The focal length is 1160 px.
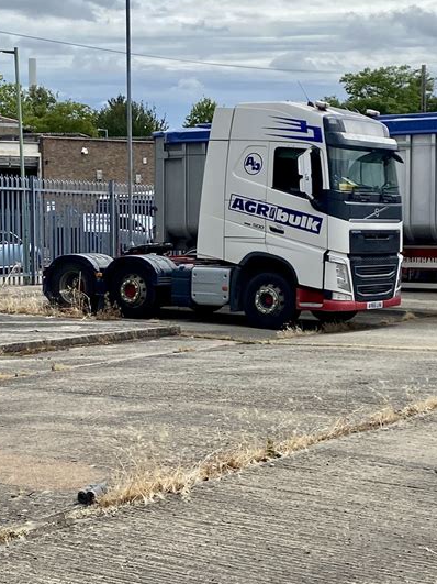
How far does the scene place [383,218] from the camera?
1798 cm

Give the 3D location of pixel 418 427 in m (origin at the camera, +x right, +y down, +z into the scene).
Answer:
(1.57, 1.06, 9.10)

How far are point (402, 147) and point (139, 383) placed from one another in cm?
1251

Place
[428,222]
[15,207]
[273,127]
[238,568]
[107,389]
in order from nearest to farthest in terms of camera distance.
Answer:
[238,568], [107,389], [273,127], [428,222], [15,207]

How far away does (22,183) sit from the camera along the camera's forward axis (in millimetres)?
26287

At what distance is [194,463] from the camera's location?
7.74 metres

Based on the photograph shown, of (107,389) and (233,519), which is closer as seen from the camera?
(233,519)

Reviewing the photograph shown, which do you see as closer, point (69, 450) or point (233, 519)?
point (233, 519)

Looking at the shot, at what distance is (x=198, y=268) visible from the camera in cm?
1842

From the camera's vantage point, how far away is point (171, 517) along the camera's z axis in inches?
256

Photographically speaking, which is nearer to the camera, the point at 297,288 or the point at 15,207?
the point at 297,288

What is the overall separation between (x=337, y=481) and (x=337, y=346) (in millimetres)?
8004

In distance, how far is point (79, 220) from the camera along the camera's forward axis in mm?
27689

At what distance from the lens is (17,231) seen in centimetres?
2608

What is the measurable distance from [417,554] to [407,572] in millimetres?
293

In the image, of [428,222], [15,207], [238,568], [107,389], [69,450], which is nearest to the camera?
[238,568]

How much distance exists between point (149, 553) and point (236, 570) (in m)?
0.49

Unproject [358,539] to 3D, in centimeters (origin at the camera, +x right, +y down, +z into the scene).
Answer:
(74, 131, 615)

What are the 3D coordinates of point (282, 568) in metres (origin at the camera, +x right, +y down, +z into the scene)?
(0.31, 1.35, 5.68)

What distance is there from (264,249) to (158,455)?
996cm

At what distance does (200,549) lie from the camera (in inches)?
235

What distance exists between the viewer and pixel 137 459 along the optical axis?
7.87 metres

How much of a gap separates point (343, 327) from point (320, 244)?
1787mm
